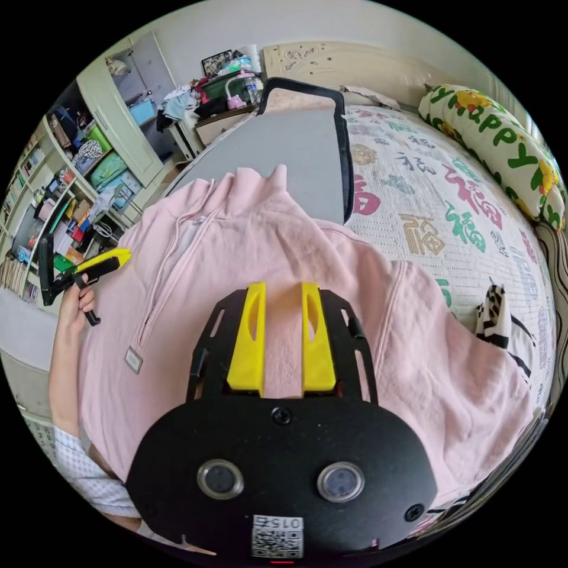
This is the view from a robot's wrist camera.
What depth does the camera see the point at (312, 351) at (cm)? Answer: about 7.1 cm
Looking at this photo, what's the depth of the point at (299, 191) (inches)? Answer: about 11.1 in
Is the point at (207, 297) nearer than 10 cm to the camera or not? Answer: no
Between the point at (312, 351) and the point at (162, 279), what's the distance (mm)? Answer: about 273 mm
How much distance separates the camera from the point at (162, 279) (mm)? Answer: about 233 mm
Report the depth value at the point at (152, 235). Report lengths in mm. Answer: about 278 mm
